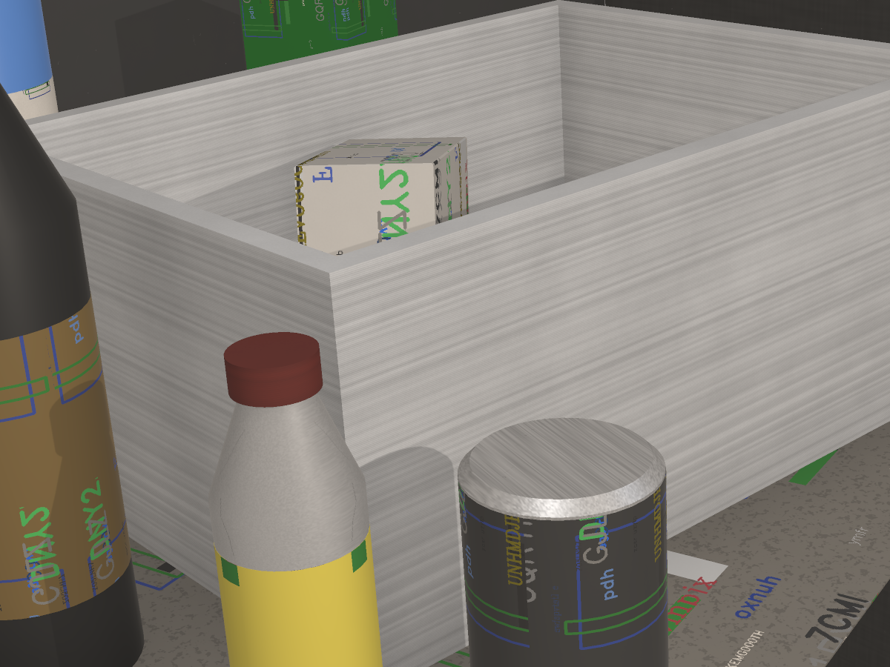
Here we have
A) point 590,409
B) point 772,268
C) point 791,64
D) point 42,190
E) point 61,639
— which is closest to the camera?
point 42,190

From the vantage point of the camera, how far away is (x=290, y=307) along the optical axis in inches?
22.02

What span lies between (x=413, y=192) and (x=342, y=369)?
0.204 metres

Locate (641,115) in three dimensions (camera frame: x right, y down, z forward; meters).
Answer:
(0.117, -0.129, 0.941)

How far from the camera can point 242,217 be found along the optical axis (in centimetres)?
85.5

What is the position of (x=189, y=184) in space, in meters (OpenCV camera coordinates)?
(-0.134, -0.078, 0.828)

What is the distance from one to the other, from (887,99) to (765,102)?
0.150m

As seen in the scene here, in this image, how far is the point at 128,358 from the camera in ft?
2.206

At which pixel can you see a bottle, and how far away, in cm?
(290,517), 49.2 cm

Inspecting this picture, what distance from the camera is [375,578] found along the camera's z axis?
1.913 feet

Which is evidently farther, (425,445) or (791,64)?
(791,64)

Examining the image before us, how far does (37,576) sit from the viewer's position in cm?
58.4

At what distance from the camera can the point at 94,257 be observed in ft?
2.196

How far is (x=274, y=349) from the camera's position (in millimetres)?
498

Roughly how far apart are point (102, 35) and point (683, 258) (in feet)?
2.126

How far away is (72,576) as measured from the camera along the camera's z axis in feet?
1.938

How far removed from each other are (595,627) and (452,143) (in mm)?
389

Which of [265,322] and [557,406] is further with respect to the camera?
[557,406]
